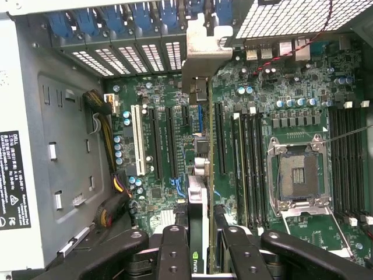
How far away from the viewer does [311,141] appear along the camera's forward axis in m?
0.291

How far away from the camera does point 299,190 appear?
29.2 cm

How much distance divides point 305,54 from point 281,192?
0.553ft

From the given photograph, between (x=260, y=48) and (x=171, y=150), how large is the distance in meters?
0.164

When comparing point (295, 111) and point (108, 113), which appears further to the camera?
point (295, 111)

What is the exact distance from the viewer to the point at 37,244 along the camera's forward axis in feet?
0.498

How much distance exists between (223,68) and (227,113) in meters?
0.057

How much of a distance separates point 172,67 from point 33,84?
0.150 m

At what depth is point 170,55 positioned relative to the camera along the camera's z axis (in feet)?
0.740

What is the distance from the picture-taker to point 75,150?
8.27 inches

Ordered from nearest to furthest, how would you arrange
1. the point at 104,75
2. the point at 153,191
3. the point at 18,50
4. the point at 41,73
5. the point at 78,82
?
the point at 18,50 < the point at 41,73 < the point at 78,82 < the point at 104,75 < the point at 153,191

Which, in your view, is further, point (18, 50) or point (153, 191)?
point (153, 191)

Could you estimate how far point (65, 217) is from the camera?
184 mm

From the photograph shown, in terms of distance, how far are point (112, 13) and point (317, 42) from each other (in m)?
0.241

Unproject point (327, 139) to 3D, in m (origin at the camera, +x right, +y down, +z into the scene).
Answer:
(0.181, -0.004, 0.291)

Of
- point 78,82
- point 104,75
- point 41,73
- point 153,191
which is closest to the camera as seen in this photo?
point 41,73

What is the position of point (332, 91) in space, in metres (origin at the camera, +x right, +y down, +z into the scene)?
(0.187, -0.065, 0.289)

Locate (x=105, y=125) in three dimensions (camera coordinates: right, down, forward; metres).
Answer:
(-0.095, -0.020, 0.271)

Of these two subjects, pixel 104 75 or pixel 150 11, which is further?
pixel 104 75

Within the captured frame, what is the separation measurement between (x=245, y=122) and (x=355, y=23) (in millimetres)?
149

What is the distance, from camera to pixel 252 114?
280mm

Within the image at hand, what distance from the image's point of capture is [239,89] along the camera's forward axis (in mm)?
287

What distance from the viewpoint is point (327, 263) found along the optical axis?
80 mm
